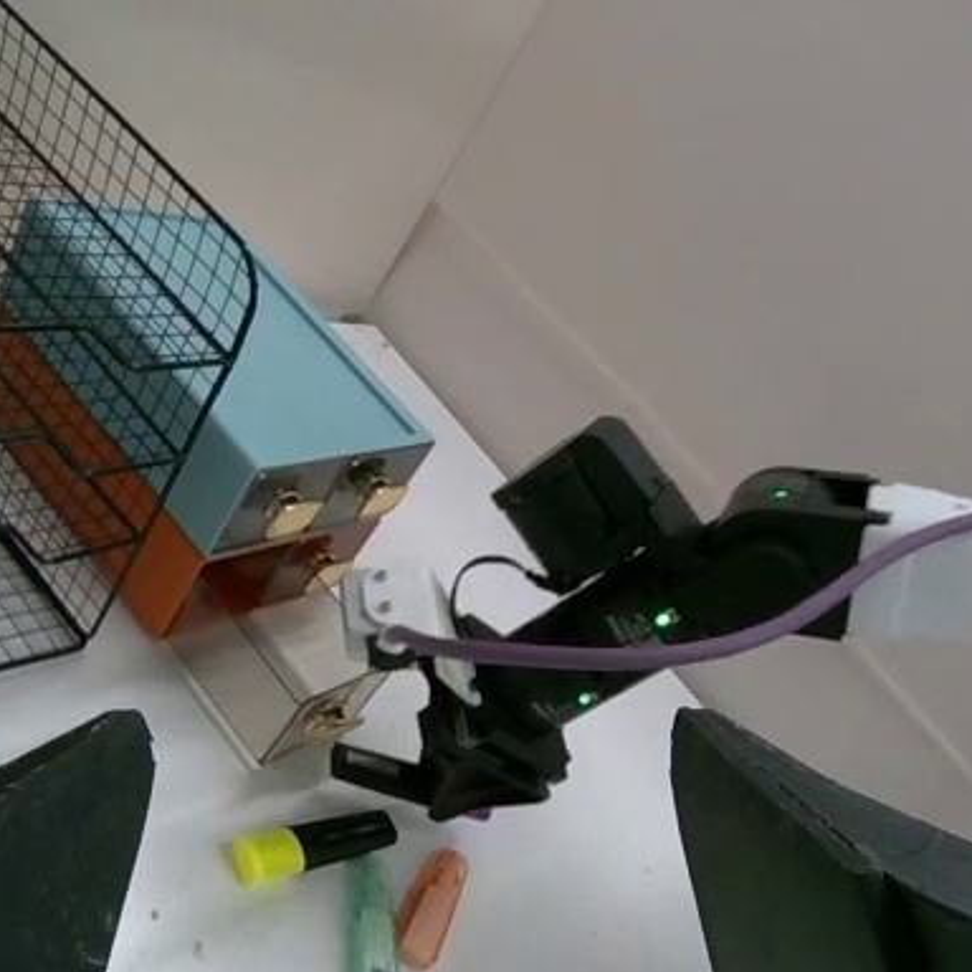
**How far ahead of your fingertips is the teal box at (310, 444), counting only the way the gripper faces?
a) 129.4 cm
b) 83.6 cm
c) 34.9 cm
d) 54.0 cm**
c) 34.9 cm

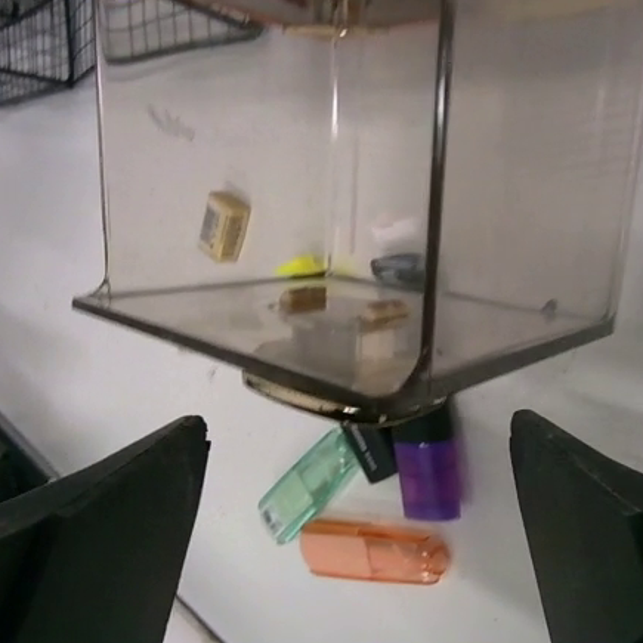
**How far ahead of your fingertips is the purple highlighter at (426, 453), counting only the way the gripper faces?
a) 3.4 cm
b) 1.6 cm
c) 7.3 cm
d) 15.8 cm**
a) 3.4 cm

